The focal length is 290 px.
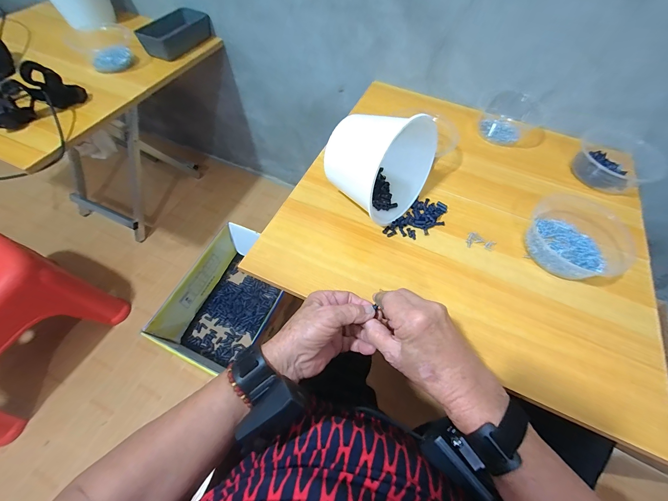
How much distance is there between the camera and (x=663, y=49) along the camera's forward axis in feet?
1.662

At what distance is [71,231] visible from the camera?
1093 millimetres

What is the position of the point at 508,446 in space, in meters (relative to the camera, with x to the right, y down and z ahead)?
(0.149, 0.167, 0.248)

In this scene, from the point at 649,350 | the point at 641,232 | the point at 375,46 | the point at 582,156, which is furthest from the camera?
the point at 375,46

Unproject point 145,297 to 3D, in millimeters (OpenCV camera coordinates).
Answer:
(-621, 154, 958)

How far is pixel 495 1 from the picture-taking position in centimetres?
54.2

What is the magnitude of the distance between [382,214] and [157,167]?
3.922ft

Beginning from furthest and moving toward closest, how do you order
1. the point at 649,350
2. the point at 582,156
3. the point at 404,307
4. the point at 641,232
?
the point at 582,156 > the point at 641,232 > the point at 649,350 > the point at 404,307

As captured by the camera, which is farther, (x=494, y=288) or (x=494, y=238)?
(x=494, y=238)

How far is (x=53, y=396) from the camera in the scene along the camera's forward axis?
0.782 meters

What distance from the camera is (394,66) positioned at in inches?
27.54

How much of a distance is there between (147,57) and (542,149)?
3.294ft

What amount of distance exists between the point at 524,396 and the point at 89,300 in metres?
0.954

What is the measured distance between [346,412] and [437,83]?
2.307 ft

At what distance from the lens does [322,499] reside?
22.9 centimetres

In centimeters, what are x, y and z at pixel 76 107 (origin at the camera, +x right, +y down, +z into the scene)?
(-56.0, -31.1, 63.5)

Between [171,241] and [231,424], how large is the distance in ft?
3.218

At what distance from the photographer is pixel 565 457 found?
46.4cm

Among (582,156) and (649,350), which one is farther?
(582,156)

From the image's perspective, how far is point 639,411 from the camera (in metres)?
0.371

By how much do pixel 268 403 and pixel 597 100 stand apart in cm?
80.6

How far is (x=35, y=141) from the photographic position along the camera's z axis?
2.111 feet

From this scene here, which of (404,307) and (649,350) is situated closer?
(404,307)
